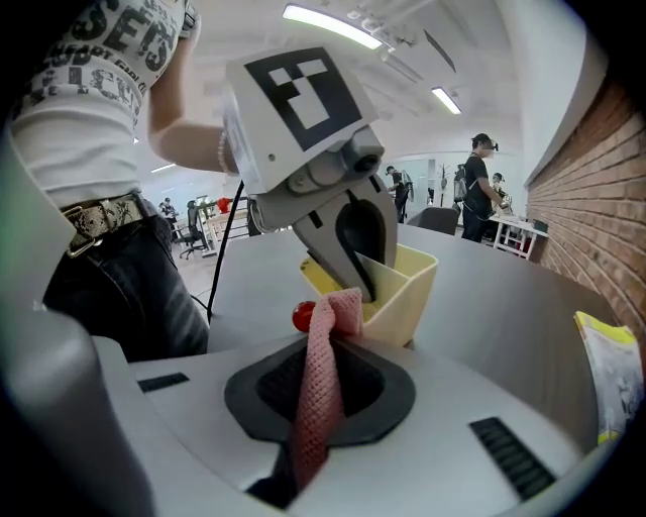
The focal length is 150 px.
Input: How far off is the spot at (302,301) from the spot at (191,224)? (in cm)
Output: 355.7
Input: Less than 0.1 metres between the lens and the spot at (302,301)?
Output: Nope
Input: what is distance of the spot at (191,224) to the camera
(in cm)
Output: 243.6
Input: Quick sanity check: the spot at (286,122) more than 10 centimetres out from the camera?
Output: Nope
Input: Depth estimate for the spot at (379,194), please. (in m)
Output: 0.126
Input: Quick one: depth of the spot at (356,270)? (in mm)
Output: 129
